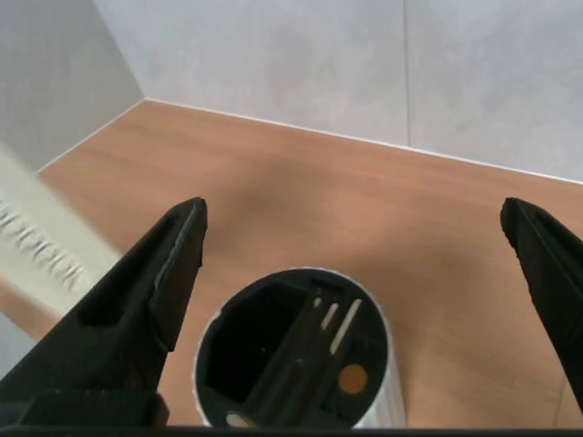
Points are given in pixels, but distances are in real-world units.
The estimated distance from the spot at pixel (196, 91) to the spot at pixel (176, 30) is 16.0 centimetres.
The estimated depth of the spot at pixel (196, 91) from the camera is 105.9 centimetres.
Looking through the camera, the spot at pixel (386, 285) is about 57.6 centimetres away.
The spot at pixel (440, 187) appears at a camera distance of 69.6 centimetres.
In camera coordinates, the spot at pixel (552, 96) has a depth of 53.3 centimetres.
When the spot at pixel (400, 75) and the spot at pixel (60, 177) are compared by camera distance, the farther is the spot at pixel (60, 177).
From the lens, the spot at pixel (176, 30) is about 93.6 centimetres away.
